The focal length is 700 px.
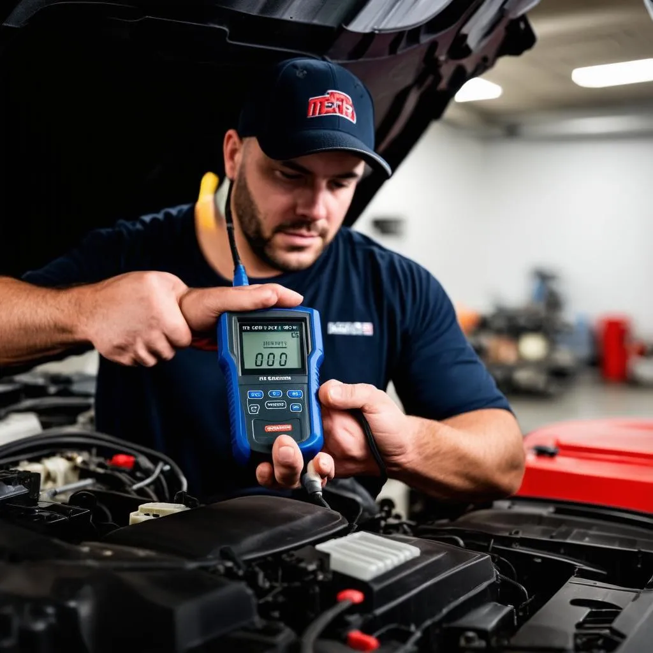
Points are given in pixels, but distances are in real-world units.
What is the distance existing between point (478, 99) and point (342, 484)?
5500mm

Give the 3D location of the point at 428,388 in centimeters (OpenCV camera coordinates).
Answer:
(19, 12, 132)

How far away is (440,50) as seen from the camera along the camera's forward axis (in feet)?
4.38

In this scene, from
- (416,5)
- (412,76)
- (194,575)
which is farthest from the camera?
(412,76)

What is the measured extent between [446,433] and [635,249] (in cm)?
711

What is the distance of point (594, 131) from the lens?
705cm

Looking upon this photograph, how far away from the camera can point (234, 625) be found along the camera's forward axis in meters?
0.50

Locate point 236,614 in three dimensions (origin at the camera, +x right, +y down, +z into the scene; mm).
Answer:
(-65, 206, 504)

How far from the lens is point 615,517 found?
1.03 metres

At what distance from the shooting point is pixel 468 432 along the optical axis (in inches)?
47.1

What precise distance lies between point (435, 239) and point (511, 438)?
5.92m

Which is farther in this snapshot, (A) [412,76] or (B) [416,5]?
(A) [412,76]

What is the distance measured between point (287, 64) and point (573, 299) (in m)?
7.22

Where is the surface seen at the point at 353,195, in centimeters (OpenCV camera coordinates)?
(6, -29, 157)

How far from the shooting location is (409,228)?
253 inches

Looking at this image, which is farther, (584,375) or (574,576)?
(584,375)

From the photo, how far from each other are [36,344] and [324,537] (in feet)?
1.96

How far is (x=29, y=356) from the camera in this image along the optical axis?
3.56 ft

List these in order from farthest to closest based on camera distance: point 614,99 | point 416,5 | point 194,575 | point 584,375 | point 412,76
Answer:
point 584,375, point 614,99, point 412,76, point 416,5, point 194,575

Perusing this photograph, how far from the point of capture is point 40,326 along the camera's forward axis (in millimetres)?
1014

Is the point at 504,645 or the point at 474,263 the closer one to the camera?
the point at 504,645

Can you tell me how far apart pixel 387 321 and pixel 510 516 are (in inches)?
17.7

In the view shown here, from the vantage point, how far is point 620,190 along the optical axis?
24.5 ft
